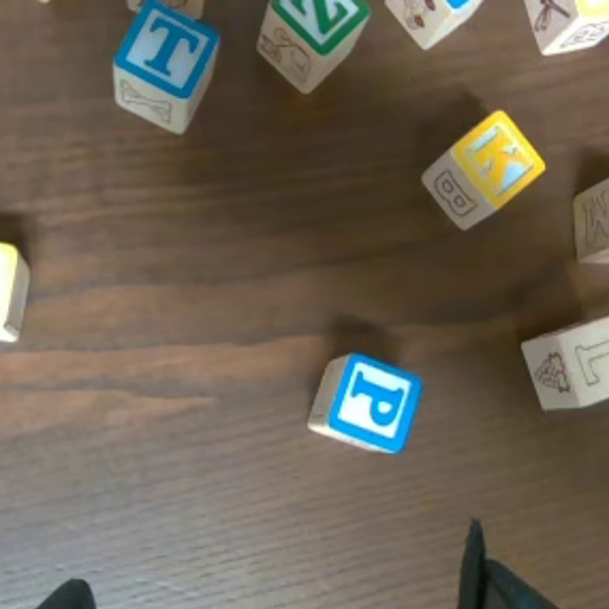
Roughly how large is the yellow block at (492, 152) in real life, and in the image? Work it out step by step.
True span ≈ 3.0 cm
Edge pixels: (473, 128), (521, 189)
Span in the image = √((521 - 473)² + (189 - 128)²) = 78 px
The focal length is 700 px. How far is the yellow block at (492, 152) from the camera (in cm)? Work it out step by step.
Depth = focal length × true span / span in the image = 700 × 3.0 / 78 = 26.9 cm
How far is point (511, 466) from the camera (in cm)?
29.3
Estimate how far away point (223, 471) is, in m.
0.271
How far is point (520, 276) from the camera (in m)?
0.301
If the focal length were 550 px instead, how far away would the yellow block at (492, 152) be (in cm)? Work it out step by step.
Depth = focal length × true span / span in the image = 550 × 3.0 / 78 = 21.2 cm
